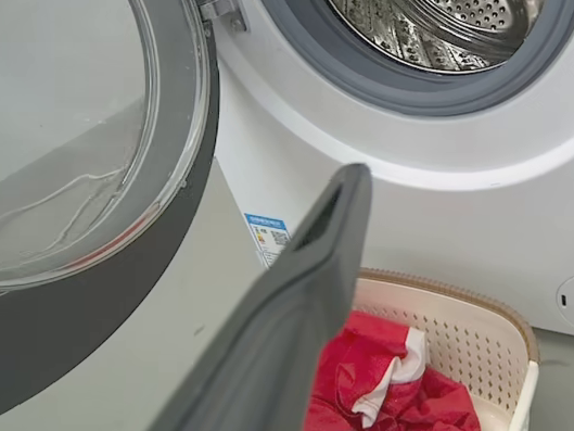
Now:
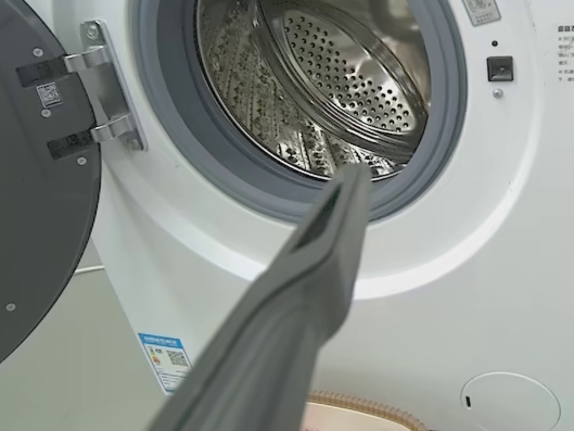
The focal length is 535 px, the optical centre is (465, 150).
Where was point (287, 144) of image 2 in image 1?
[380, 38]
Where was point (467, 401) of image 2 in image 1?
[562, 299]
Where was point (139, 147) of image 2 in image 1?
[242, 27]
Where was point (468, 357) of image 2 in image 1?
[567, 257]
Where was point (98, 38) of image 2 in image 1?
out of view
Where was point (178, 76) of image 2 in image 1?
out of view
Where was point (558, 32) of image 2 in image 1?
out of view
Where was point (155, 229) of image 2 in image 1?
[259, 113]
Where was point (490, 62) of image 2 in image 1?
out of view
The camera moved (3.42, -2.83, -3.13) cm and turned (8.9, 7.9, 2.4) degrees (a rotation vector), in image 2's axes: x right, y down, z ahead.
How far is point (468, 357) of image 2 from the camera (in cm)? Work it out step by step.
Match in image 1: (567, 257)
Lens distortion: small
Corrected for the turn = (567, 257) rotated by (-8.9, -7.9, -2.4) degrees = (501, 341)
Shift in x = 501 - 468 = 33 px
Pixels from centre = 501 - 465 = 36 px
Depth = (focal length * move right - pixels from centre * move ahead) / shift = (535 * 3.42 - 36 * (-3.13)) / 33 = (1829.7 - (-112.68)) / 33 = 1942.38 / 33 = 58.9 cm
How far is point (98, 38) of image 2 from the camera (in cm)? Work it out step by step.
Match in image 1: out of view, so can't triangulate
Depth ≈ 53.9 cm
